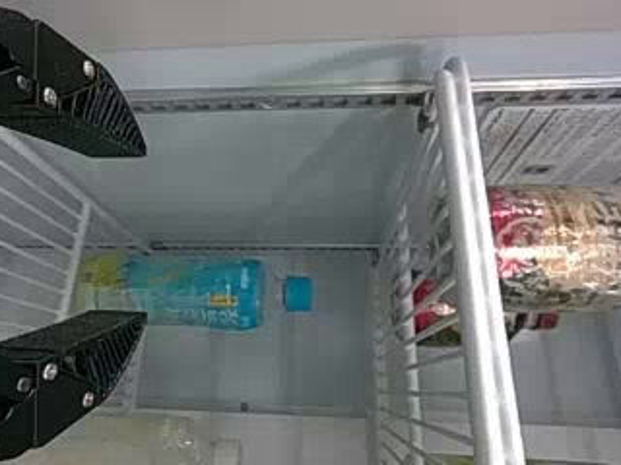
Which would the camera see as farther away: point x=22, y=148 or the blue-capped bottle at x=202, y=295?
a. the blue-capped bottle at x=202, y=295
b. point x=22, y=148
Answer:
a
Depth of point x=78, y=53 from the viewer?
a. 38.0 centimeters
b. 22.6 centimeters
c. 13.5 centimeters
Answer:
c
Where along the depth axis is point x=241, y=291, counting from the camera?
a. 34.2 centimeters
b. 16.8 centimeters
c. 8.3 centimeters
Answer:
a
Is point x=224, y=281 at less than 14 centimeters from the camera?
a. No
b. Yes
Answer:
a
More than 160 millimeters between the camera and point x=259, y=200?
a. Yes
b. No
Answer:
a
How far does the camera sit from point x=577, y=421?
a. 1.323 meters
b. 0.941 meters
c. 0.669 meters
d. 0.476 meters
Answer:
d
